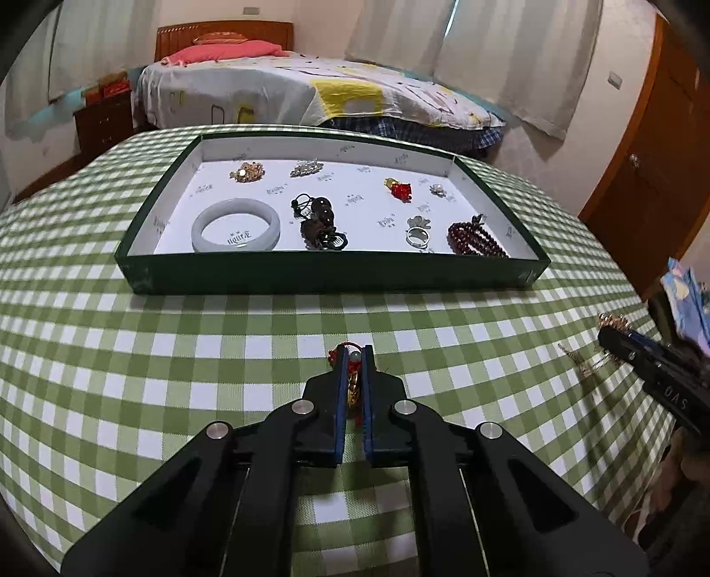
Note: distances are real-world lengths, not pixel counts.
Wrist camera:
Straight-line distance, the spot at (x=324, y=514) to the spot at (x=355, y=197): twenty-five centimetres.
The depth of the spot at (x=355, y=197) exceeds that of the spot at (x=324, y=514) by seventeen centimetres.
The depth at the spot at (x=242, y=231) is nineteen centimetres.
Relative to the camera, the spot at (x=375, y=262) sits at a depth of sixteen centimetres.
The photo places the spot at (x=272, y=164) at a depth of twenty-eight centimetres.
